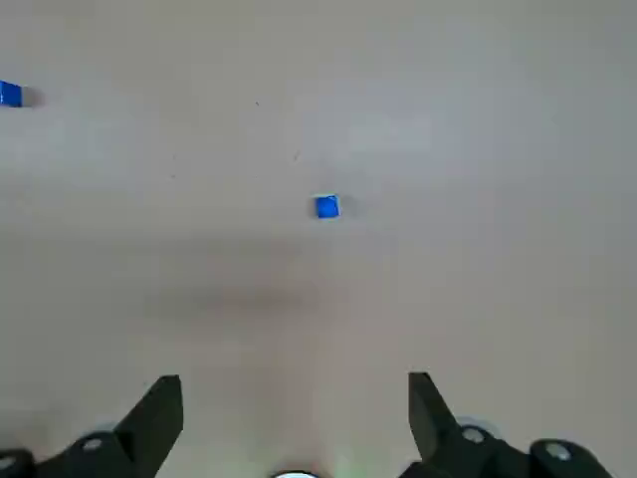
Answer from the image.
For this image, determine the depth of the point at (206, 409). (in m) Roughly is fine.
Approximately 0.67 metres.
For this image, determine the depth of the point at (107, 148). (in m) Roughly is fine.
Approximately 0.61 metres.
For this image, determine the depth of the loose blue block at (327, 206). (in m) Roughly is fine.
Approximately 0.56 metres.
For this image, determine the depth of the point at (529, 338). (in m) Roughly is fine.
Approximately 0.64 metres.
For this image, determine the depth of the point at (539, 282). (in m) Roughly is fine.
Approximately 0.63 metres.
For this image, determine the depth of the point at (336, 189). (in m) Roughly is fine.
Approximately 0.61 metres.
